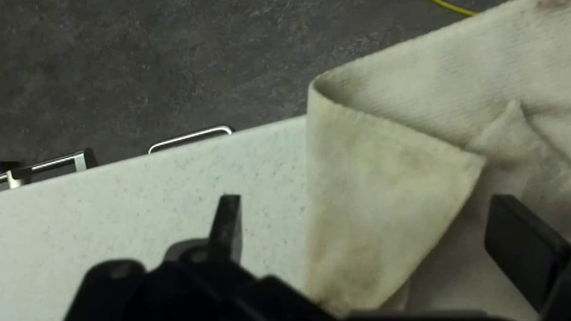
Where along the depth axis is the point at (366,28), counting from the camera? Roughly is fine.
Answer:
112 centimeters.
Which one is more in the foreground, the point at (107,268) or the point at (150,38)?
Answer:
The point at (107,268).
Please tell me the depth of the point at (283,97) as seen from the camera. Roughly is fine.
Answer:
126 centimeters.
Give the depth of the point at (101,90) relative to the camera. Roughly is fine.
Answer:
155 centimeters.
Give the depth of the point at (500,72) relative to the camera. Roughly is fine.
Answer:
19 centimeters.
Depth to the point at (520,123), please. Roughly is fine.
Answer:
19 centimeters.
